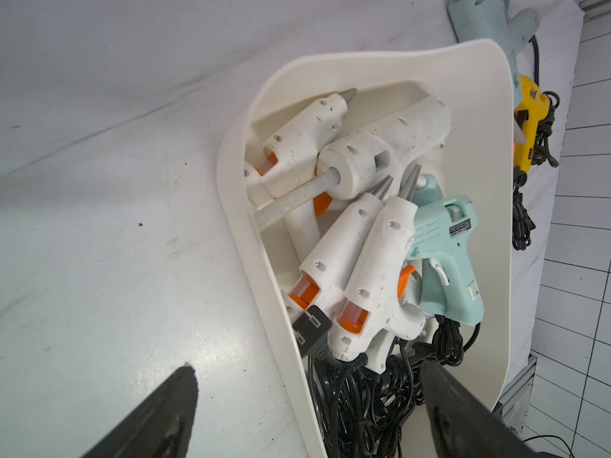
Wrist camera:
(1) Tell me which of the surface at 122,247 and the mint-green glue gun seen at 446,253 sits nearer to the lens.
Solution: surface at 122,247
(2) depth of the surface at 241,341
Give it in millimeters.
Solution: 204
(3) Who's farther from the camera here, the surface at 590,36 or the surface at 226,307?
Solution: surface at 590,36
